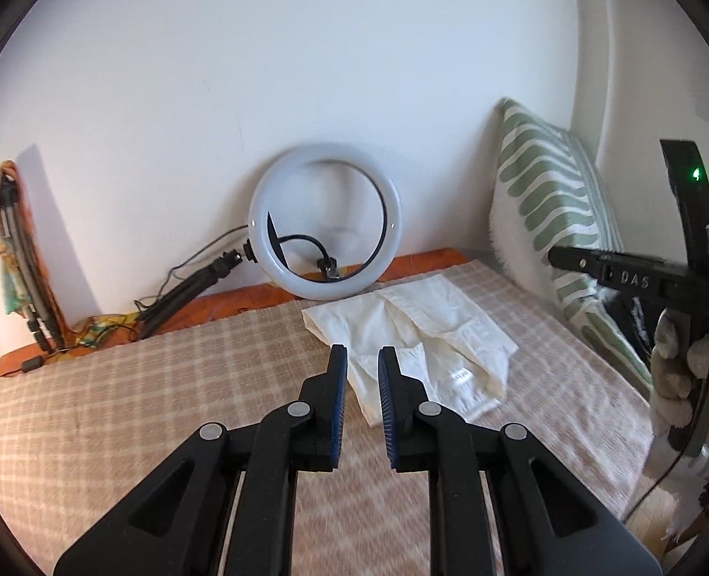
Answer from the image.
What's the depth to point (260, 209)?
About 40.3 cm.
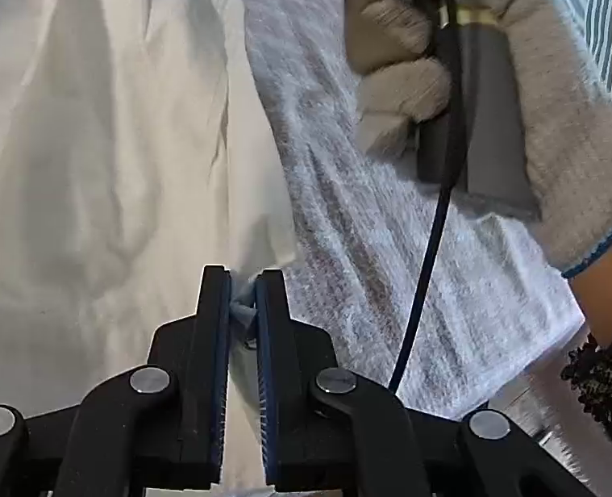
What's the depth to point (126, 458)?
About 6.4 cm.
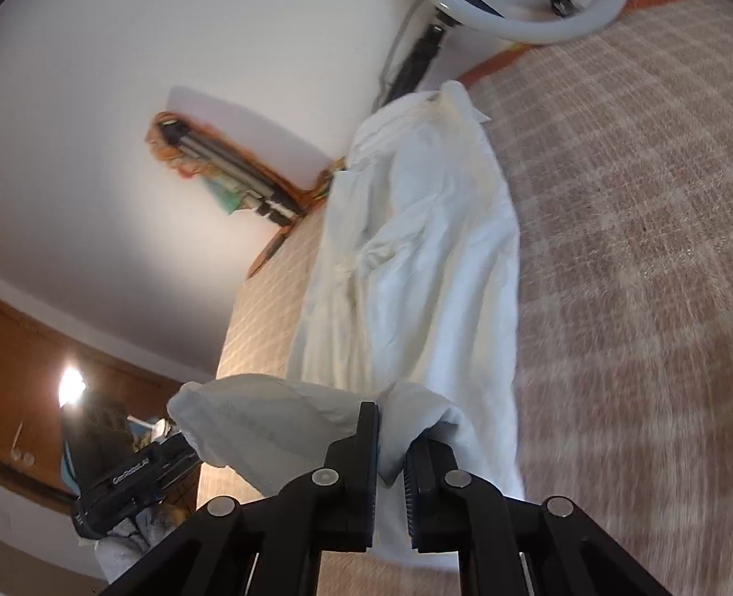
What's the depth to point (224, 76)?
About 40.3 cm.
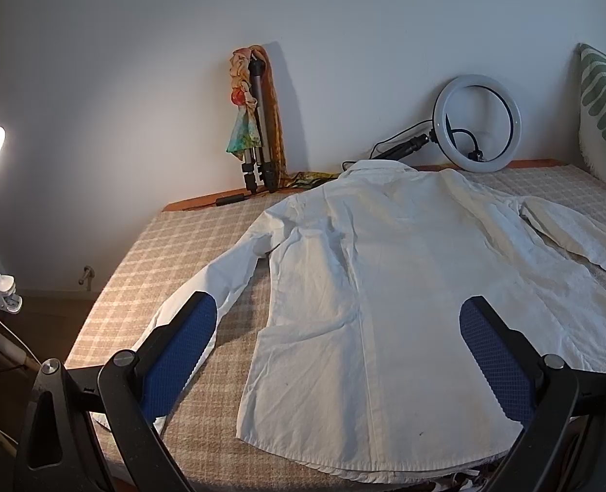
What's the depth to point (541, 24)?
About 43.4 cm.
